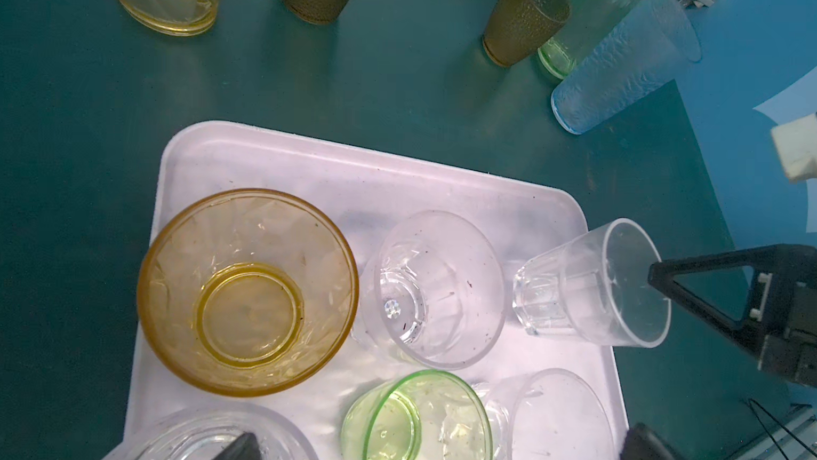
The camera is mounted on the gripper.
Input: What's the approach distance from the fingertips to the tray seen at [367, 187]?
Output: Approximately 8.1 inches.
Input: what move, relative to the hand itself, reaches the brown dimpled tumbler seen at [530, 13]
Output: 3.7 inches to the right, 4.5 inches up and 13.6 inches forward.
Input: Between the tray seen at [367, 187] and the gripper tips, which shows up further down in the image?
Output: In the image, the gripper tips appear further down.
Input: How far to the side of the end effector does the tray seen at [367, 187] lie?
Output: My estimate is 2.1 inches to the left.
